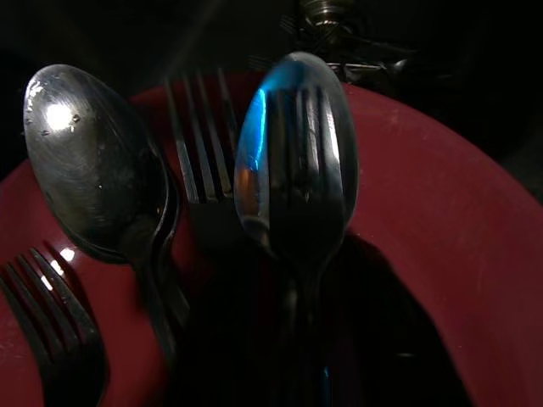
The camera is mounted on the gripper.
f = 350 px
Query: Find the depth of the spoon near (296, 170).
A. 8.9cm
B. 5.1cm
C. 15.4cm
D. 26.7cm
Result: A
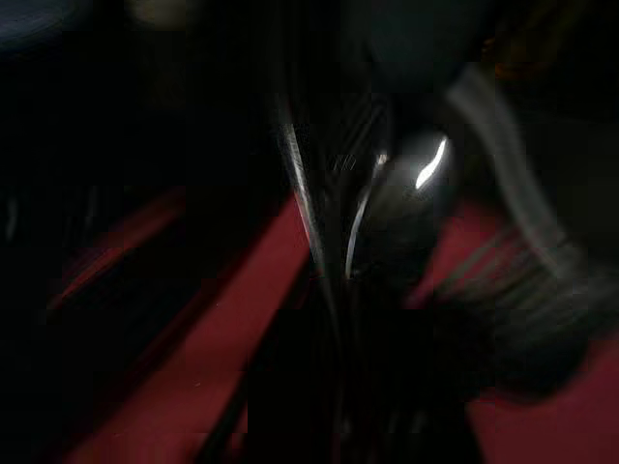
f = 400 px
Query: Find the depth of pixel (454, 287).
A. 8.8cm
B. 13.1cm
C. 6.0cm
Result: B
